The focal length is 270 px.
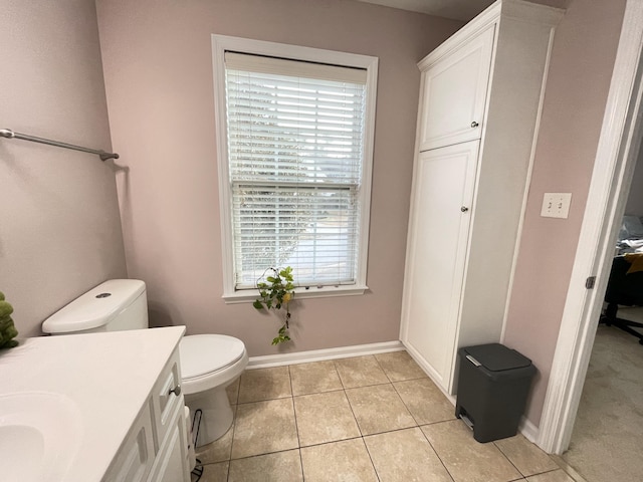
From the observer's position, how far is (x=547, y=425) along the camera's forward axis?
1344 mm

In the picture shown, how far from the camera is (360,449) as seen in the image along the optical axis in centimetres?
137

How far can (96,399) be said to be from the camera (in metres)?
0.63

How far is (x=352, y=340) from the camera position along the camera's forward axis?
83.0 inches

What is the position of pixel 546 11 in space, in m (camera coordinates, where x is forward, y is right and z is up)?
(1.23, 1.02, 1.04)

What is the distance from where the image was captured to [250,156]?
5.55 ft

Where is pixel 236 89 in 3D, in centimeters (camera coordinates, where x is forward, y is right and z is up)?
(161, -50, 90)

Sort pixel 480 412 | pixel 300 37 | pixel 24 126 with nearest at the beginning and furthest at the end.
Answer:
1. pixel 24 126
2. pixel 480 412
3. pixel 300 37

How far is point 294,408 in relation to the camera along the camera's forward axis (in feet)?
5.31

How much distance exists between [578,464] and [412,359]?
96cm

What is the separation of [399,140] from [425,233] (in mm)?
661

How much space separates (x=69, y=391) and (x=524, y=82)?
2049mm

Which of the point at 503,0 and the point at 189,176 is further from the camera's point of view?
the point at 189,176

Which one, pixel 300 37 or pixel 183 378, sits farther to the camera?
pixel 300 37

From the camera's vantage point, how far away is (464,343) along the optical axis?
1548mm

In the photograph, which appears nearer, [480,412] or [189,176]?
[480,412]

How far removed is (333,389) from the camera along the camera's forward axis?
5.84 feet

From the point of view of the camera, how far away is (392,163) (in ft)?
6.15

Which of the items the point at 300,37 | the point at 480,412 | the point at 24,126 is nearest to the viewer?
the point at 24,126

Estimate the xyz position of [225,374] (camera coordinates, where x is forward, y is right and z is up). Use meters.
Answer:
(1.31, -0.46, -0.64)

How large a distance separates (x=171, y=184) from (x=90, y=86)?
58 cm

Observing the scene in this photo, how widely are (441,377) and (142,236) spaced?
203cm

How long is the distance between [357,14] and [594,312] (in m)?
2.02
